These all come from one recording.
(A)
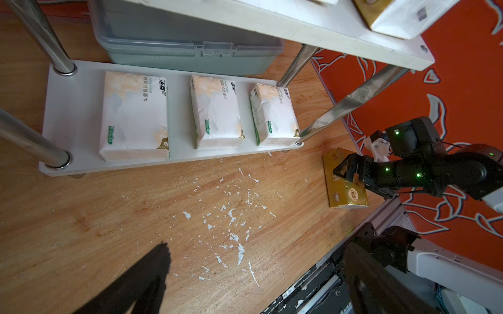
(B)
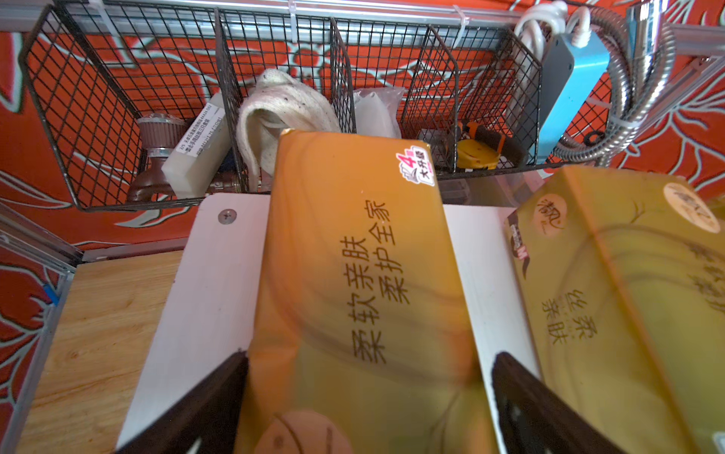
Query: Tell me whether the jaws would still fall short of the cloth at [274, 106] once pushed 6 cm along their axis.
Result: Yes.
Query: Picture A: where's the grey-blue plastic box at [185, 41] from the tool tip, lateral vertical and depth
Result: The grey-blue plastic box at [185, 41] is 14.3 cm left, 11.5 cm up and 36.3 cm forward.
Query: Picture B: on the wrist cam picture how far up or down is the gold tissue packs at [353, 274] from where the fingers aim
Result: Move 3.1 cm up.
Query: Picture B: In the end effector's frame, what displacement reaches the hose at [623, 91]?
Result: 25.0 cm right, 8.2 cm up and 20.8 cm forward to get there.
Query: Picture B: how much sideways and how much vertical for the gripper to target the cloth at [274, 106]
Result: I'd say 6.8 cm left and 7.3 cm up.
